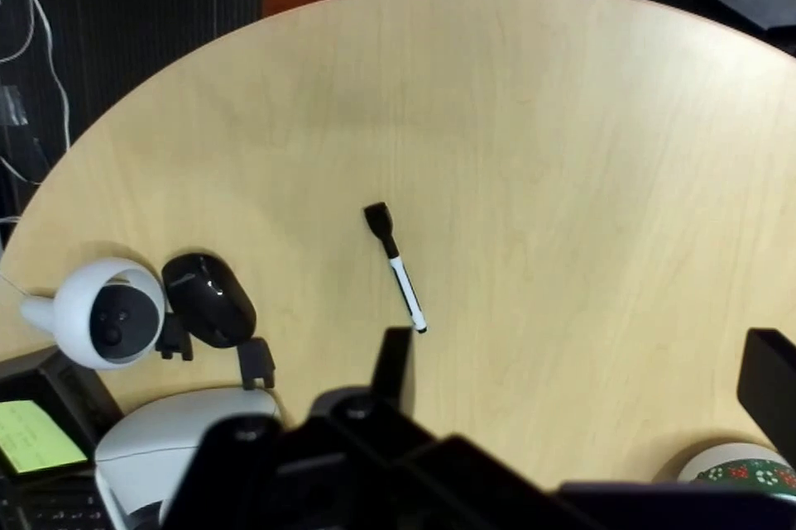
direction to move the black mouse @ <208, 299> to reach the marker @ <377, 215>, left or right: right
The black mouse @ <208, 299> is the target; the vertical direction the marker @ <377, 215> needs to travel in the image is down.
